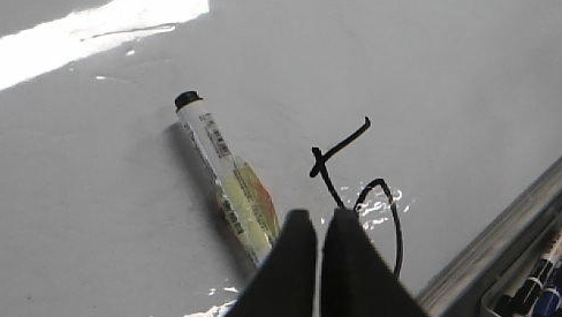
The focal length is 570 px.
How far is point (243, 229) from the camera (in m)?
0.283
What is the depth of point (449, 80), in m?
0.415
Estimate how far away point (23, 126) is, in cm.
27.2
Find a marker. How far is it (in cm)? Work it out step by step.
Pixel: (225, 182)
Endpoints: (212, 183), (247, 163)
Span in pixels = sqrt((247 - 212)^2 + (183 - 163)^2) = 40 px
True span ≈ 2.1 cm
Distance = focal length * true span / span in pixels = 570 * 2.1 / 40 = 29.9 cm
